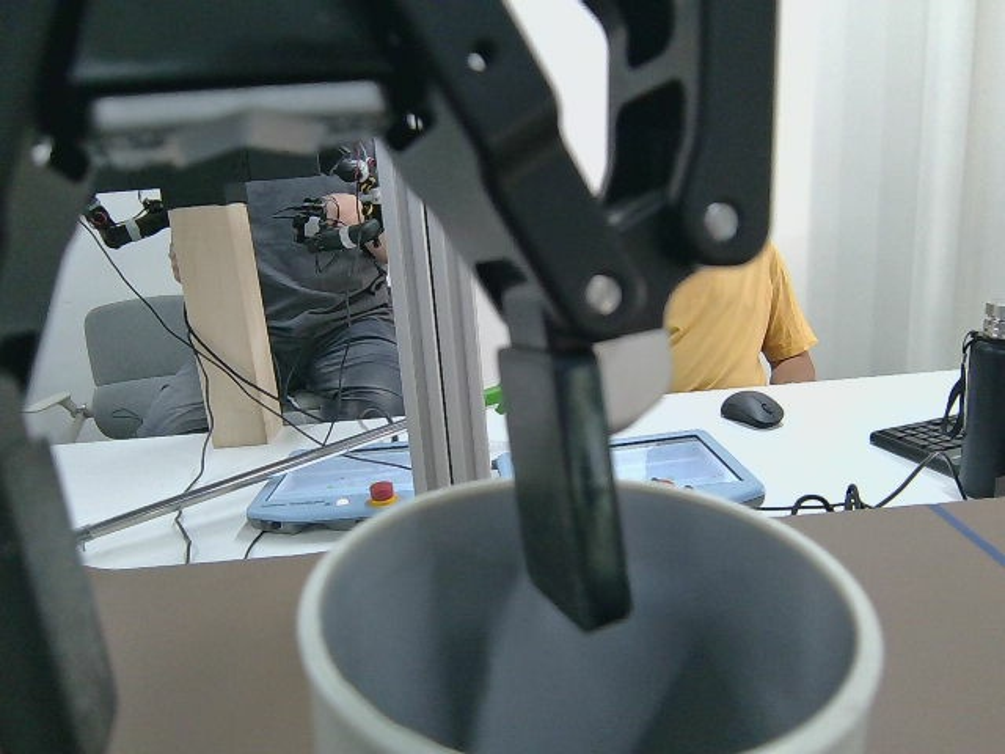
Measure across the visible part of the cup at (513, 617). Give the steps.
True span ≈ 8.7 cm
Edge pixels: (299, 617), (875, 617)
Span in the image = 875 - 299 = 576 px
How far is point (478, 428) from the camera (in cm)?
56.4
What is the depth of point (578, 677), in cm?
15.1
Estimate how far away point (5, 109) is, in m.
0.071
